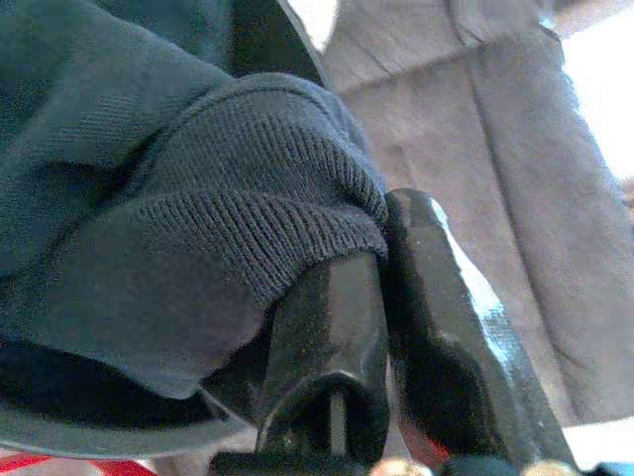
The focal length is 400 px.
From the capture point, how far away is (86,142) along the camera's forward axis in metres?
0.091

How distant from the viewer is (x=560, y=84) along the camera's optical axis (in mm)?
806

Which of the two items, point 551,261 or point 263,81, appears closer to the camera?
point 263,81

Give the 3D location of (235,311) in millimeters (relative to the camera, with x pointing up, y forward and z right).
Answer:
(-14, 70, -14)

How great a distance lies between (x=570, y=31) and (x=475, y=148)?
42.3 cm

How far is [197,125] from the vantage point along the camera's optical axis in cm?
8.5

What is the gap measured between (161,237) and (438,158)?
31.97 inches

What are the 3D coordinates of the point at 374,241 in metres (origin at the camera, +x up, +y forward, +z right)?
(-0.002, 0.068, 0.010)

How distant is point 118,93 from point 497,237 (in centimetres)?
82.5

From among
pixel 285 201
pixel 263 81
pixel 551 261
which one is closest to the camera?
pixel 285 201

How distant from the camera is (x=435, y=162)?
32.39 inches

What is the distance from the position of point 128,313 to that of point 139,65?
58 millimetres

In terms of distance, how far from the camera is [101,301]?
0.089m

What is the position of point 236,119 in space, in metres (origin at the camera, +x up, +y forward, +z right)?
(0.022, 0.079, -0.016)

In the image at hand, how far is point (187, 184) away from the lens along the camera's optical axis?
0.076 m

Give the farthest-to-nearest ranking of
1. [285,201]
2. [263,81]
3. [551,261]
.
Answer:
[551,261] > [263,81] > [285,201]

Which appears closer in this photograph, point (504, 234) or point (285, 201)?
point (285, 201)

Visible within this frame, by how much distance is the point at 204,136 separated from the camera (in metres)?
0.082

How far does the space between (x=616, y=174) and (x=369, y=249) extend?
3.088ft

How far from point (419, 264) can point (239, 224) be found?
0.030 m

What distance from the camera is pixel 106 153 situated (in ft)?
0.305

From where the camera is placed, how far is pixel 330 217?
0.065 meters

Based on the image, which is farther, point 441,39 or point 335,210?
point 441,39
